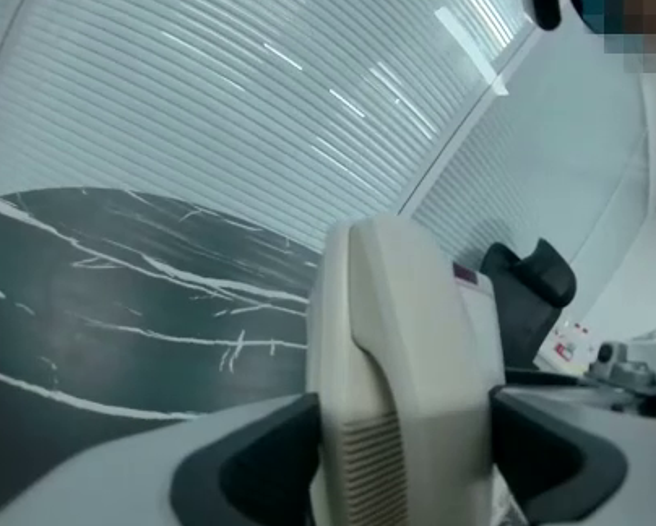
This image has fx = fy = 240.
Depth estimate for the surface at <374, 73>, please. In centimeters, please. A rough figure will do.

Its depth is about 50 cm.

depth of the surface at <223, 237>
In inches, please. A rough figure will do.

I'd estimate 17 in.

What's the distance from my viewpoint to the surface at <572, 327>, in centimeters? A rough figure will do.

It's 87 cm away.

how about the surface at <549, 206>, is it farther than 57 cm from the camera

Yes

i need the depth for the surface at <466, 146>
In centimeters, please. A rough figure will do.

About 63 cm.

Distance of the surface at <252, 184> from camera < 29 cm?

No

